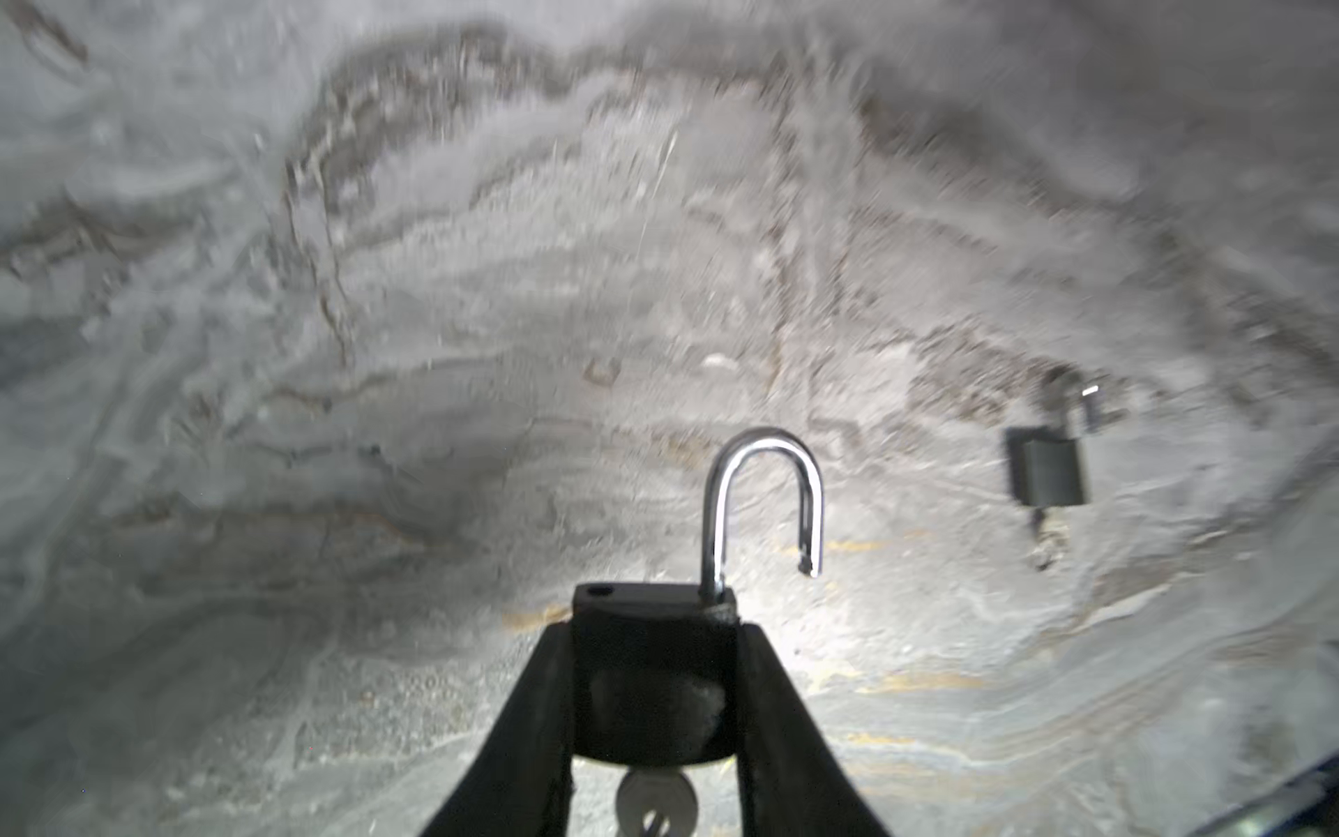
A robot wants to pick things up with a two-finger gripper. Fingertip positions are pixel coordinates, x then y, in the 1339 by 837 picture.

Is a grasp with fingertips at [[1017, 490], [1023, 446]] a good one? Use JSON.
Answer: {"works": false, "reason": "too_narrow"}

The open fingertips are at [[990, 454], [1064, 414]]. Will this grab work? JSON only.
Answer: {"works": false, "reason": "slips"}

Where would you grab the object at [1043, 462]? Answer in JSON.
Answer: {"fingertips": [[996, 474], [1089, 469]]}

